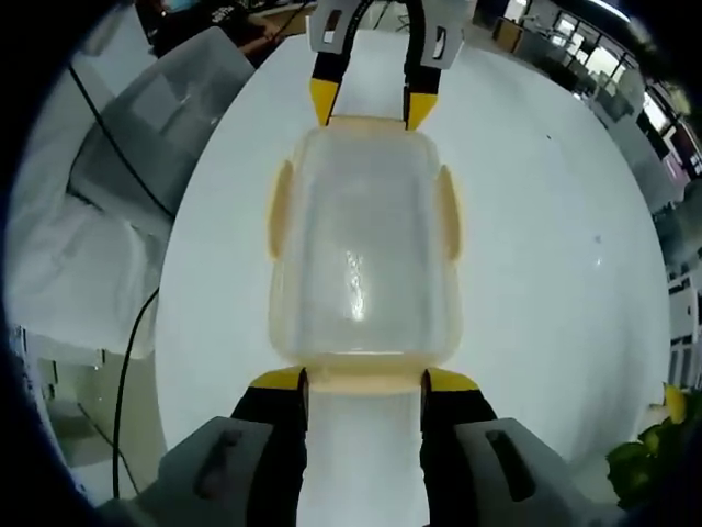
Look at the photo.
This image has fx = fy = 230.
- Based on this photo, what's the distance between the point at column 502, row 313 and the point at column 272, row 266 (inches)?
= 8.7
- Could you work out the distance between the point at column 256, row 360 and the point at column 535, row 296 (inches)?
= 11.0
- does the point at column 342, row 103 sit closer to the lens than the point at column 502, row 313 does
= no
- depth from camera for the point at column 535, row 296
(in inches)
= 7.6
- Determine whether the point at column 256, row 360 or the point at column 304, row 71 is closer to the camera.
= point at column 256, row 360
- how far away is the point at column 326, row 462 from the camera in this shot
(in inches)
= 5.9
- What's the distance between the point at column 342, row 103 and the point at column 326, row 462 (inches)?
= 16.7
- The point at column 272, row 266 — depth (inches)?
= 7.9
